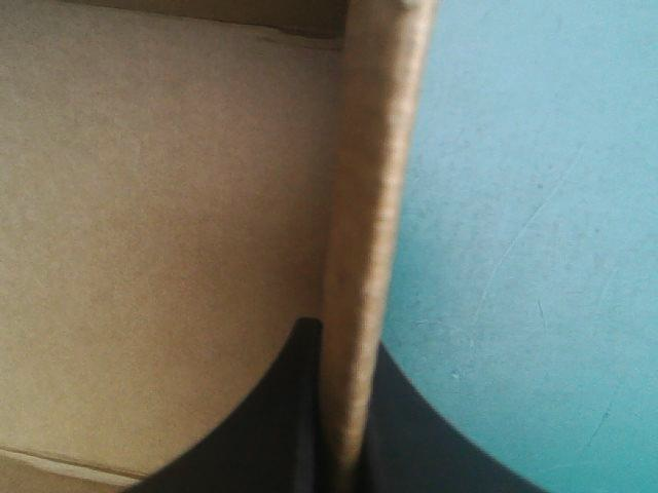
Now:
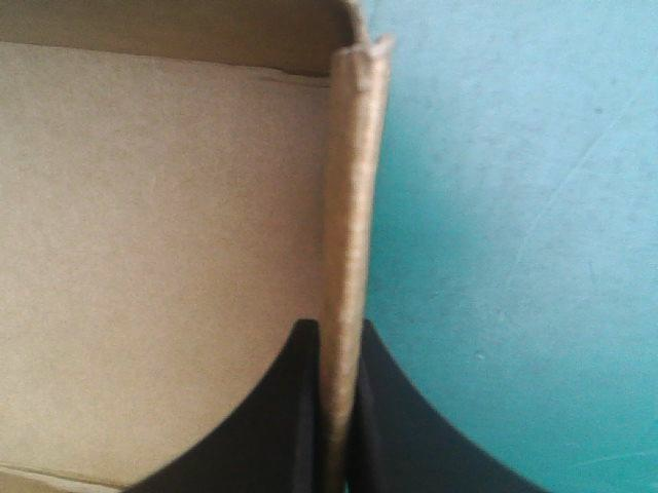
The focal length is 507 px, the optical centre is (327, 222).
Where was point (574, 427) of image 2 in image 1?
[530, 439]
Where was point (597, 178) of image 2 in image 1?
[541, 235]
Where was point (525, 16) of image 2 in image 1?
[486, 117]
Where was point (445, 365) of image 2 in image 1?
[427, 383]
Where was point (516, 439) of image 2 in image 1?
[484, 448]
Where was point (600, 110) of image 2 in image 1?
[542, 185]
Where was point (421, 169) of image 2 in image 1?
[409, 224]
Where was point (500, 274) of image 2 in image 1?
[470, 308]
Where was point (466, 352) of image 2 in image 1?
[443, 372]
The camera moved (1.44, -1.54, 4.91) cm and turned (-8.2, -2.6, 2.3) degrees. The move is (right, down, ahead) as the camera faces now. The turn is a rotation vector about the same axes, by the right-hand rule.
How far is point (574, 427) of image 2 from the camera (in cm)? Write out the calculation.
In image 1: (530, 439)
Lens distortion: small
With the camera's turn undone = (530, 439) rotated by (8.2, 2.6, -2.3) degrees = (554, 352)
Shift in y = 352 - 427 = -75 px
Pixels from centre = 352 - 222 = 130 px
Depth = (focal length × move down - pixels from centre × move ahead) / shift = (507 × (-1.54) - 130 × 4.91) / (-75) = (-780.78 - 638.3) / (-75) = -1419.08 / (-75) = 18.9 cm
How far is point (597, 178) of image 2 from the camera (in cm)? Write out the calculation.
In image 1: (541, 235)
Lens distortion: small
With the camera's turn undone = (541, 235) rotated by (8.2, 2.6, -2.3) degrees = (569, 152)
Shift in x = 569 - 597 = -28 px
Pixels from centre = 569 - 327 = 242 px
Depth = (focal length × move right - pixels from centre × move ahead) / shift = (507 × 1.44 - 242 × 4.91) / (-28) = (730.08 - 1188.22) / (-28) = -458.14 / (-28) = 16.4 cm
